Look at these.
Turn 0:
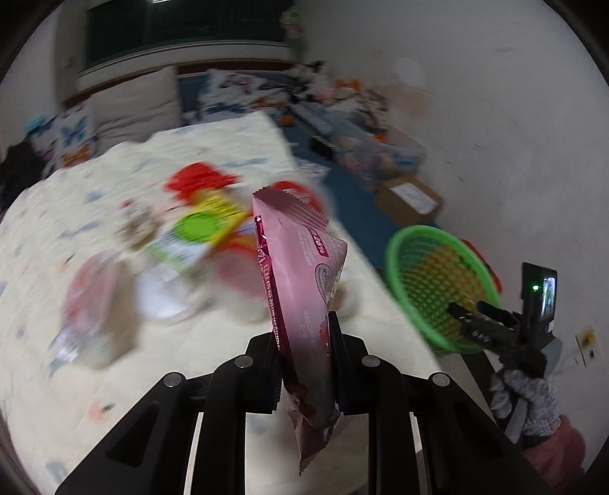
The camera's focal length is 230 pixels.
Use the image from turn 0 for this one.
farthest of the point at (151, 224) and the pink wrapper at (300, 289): the point at (151, 224)
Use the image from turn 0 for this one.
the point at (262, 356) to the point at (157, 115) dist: 156.0cm
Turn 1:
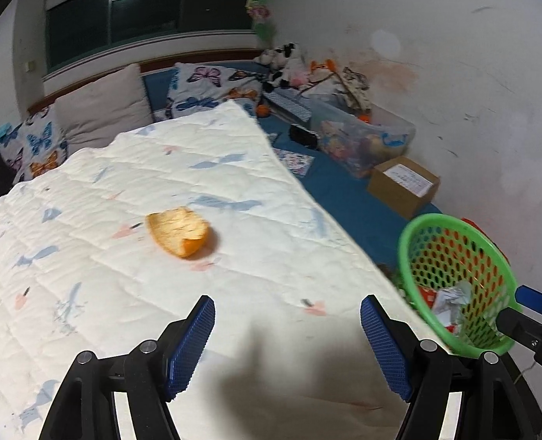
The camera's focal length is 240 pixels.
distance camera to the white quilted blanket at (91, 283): 19.1cm
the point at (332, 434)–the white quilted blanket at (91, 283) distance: 25.5cm
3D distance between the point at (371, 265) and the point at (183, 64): 156.0cm
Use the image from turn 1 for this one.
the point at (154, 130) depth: 43.7cm
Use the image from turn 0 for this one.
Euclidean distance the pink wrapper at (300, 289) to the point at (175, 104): 158.1cm
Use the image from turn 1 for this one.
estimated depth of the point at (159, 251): 22.9cm
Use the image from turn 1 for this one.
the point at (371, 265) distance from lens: 22.8cm
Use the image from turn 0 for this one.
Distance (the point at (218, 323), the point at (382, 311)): 17.7cm
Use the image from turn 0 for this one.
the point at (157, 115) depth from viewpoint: 101.0cm
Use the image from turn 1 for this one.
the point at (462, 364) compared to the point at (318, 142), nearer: the point at (462, 364)
